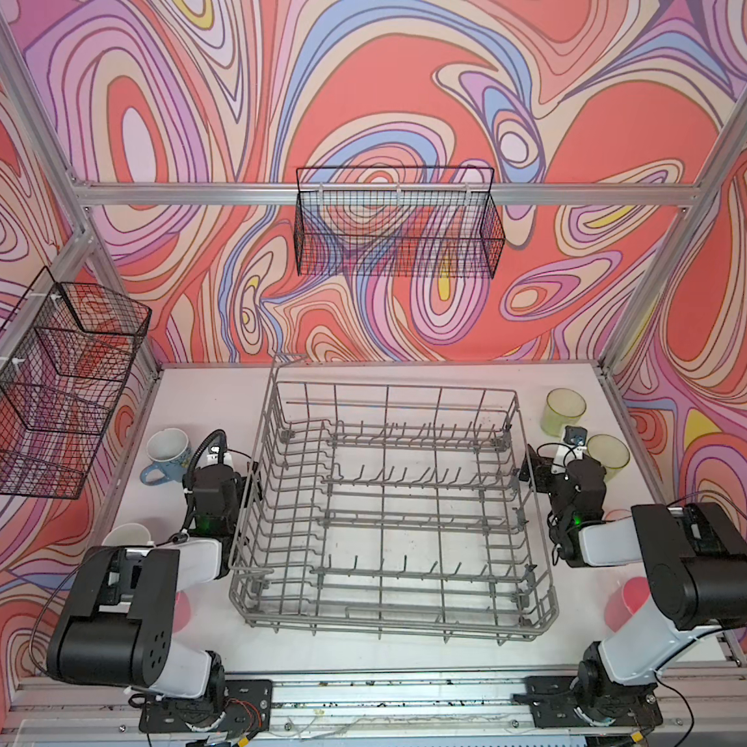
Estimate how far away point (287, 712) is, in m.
0.74
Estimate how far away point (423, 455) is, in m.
1.03
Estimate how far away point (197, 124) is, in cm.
85.5
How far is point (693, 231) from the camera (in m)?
0.97
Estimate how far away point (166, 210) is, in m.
0.96
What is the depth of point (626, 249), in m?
1.05
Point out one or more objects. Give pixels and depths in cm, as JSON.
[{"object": "grey wire dish rack", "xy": [361, 507], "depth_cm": 95.5}, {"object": "blue floral ceramic mug", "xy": [168, 449], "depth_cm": 96.9}, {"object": "aluminium frame rails", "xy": [739, 699], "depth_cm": 77.0}]
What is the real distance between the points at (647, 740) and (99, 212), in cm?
132.7
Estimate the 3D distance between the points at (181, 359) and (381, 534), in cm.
73.3
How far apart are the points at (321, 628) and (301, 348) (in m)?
0.70
